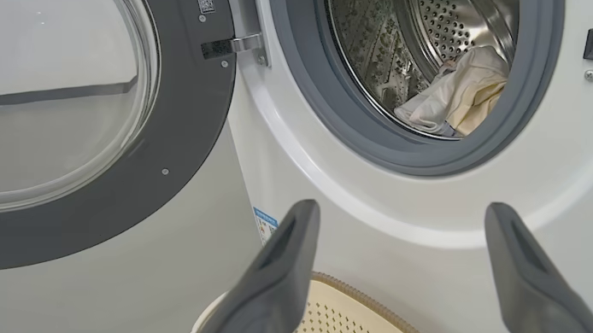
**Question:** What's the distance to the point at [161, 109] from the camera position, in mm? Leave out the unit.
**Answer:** 485

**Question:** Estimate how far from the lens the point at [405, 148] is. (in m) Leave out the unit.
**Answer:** 0.436

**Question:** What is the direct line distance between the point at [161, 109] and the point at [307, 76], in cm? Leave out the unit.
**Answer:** 15.9

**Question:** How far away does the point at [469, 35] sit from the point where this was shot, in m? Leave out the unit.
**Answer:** 0.581

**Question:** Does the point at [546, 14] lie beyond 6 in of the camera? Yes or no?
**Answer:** Yes.

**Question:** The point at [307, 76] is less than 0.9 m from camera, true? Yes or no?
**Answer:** Yes.

